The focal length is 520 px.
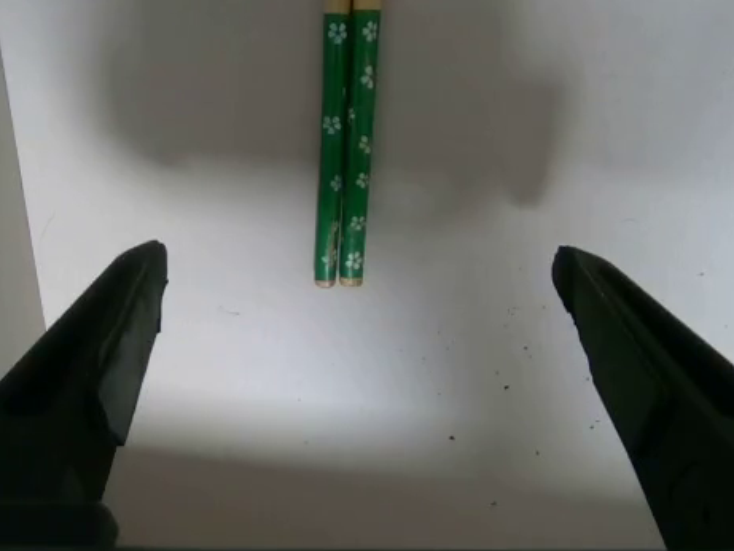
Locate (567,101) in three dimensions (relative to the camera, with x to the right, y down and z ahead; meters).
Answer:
(0.053, -0.046, 0.142)

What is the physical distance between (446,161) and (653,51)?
58 millimetres

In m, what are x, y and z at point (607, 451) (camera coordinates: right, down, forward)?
(0.084, 0.062, 0.190)

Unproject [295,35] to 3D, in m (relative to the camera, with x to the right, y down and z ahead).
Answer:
(-0.019, -0.062, 0.133)

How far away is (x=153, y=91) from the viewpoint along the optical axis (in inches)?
5.39

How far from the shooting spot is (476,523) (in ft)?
0.67

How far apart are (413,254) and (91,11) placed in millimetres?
109

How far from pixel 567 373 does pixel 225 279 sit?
0.12 metres

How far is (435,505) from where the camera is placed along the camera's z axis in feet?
0.66

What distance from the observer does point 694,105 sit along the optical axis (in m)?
0.14

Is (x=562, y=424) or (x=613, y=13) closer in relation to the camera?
(x=613, y=13)

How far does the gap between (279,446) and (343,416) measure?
0.090 feet

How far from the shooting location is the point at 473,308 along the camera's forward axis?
0.547 ft

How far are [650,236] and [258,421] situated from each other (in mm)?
139

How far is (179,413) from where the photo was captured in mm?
181

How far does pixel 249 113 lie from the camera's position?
0.461 feet

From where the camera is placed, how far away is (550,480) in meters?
0.20

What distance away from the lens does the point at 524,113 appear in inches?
5.65

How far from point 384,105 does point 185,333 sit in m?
0.10
